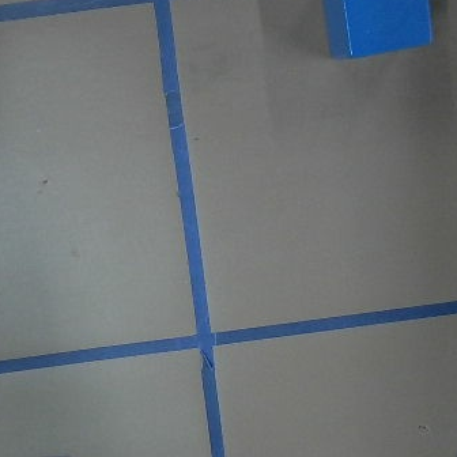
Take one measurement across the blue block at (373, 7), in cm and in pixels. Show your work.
Real size ~ 6.1 cm
Endpoints: (326, 14), (427, 0)
Size in the image = sqrt((427 - 326)**2 + (14 - 0)**2) = 102 px
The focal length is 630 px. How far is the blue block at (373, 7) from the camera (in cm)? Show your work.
Depth = focal length * real size / size in the image = 630 * 6.1 / 102 = 37.7 cm
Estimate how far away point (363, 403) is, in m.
0.480
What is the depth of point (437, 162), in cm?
43.5
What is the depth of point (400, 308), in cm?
46.2
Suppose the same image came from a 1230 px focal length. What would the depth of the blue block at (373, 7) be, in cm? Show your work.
Depth = focal length * real size / size in the image = 1230 * 6.1 / 102 = 73.6 cm
